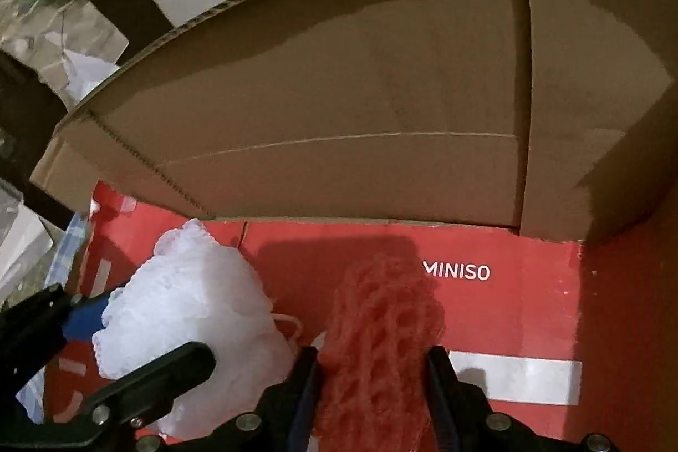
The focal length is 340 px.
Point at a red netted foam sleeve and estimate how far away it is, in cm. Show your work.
Pixel: (387, 317)
Endpoints: (318, 359), (423, 376)
Apparent span = √((423 - 318)² + (376 - 359)²) = 106 px
True span ≈ 3.6 cm
Distance from the camera = focal length · true span / apparent span = 340 · 3.6 / 106 = 11.5 cm
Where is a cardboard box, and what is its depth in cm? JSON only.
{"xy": [556, 92], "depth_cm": 8.2}
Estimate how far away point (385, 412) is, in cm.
10.0
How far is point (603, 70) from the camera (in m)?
0.068
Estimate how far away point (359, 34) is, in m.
0.083
